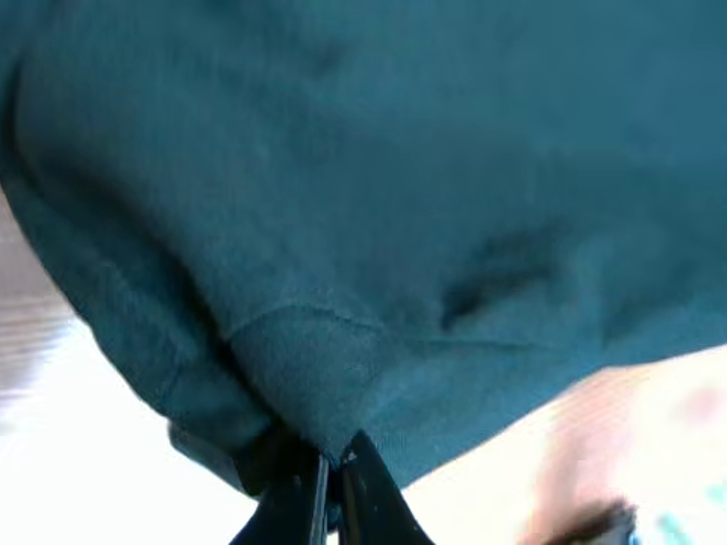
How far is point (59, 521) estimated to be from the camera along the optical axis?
1.011 feet

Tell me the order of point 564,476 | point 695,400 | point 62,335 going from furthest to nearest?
1. point 695,400
2. point 564,476
3. point 62,335

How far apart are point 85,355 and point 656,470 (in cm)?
75.5

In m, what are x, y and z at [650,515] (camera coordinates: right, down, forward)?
(0.408, 0.347, 0.717)

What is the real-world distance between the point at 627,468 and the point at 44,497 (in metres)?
0.68

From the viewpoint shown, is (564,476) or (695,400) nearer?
(564,476)

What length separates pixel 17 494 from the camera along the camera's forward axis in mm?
294

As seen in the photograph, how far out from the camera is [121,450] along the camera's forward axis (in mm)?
325

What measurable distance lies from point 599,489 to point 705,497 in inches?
11.90

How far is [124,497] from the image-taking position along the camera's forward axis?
329 mm

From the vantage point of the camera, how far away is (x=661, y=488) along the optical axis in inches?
28.53

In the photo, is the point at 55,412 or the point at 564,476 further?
the point at 564,476

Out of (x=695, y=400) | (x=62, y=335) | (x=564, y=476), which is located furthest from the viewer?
(x=695, y=400)

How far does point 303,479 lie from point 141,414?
307 mm

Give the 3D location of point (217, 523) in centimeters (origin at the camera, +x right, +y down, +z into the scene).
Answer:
(-11.2, 19.2, 36.7)

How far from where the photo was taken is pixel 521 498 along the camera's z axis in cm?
56.0

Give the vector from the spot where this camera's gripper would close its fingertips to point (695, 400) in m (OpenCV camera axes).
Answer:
(0.499, 0.157, 0.658)

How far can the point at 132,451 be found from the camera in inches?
12.96

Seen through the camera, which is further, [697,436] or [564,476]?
[697,436]

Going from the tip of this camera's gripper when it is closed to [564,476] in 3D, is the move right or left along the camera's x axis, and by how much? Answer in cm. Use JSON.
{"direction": "right", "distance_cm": 24.5}

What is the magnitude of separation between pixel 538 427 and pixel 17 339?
50.9cm

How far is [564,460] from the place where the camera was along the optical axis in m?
0.59

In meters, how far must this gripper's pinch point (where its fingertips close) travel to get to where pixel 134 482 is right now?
0.30

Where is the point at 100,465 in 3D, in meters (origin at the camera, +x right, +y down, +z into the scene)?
(-0.177, 0.130, 0.318)

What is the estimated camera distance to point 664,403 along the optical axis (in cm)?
70.6
